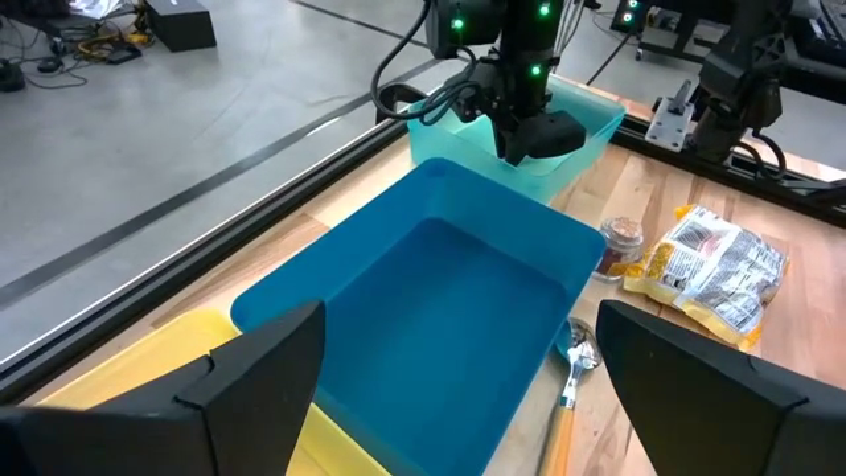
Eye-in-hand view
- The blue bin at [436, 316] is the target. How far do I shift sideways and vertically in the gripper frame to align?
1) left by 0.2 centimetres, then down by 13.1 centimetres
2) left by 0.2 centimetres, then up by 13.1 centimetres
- 1) left by 0.2 centimetres, then down by 13.1 centimetres
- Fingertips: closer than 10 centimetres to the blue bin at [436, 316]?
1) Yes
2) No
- 2) No
